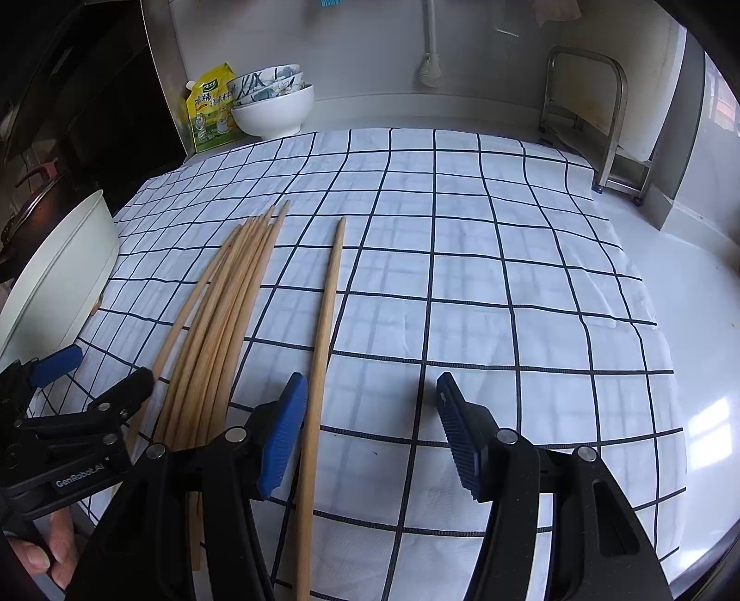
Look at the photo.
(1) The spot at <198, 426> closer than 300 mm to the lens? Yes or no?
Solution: yes
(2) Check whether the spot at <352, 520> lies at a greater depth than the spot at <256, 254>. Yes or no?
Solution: no
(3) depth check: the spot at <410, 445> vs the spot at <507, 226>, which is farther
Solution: the spot at <507, 226>
